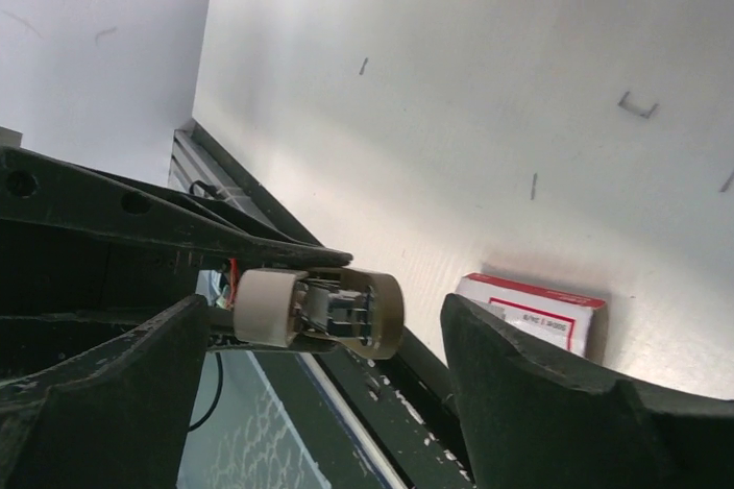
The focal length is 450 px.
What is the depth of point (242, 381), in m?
0.49
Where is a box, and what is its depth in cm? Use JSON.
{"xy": [552, 313], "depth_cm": 18.9}
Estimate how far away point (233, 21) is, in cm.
53.3
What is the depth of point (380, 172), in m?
0.31
